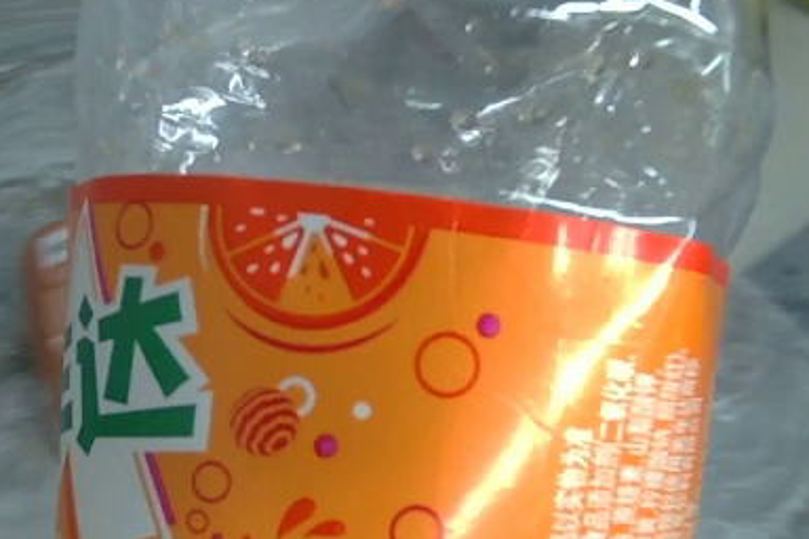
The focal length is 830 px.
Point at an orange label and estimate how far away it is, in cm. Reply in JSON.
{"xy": [384, 434], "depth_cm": 5.5}
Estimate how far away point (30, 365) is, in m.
0.361
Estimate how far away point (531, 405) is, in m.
0.057
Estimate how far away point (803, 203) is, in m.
0.514
